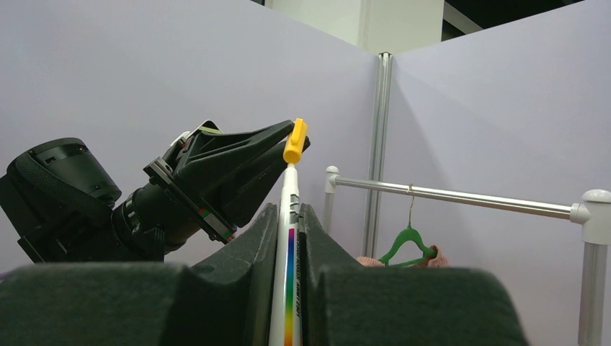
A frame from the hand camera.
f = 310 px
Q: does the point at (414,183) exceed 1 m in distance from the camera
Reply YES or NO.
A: NO
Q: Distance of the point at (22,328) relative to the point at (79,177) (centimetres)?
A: About 25.8 cm apart.
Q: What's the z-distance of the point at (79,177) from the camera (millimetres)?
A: The depth is 241 mm.
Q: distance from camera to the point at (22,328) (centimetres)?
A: I'd estimate 3.0 cm.
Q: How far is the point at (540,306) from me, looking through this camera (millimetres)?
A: About 604 mm.
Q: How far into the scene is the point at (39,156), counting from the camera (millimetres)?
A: Approximately 234 mm.
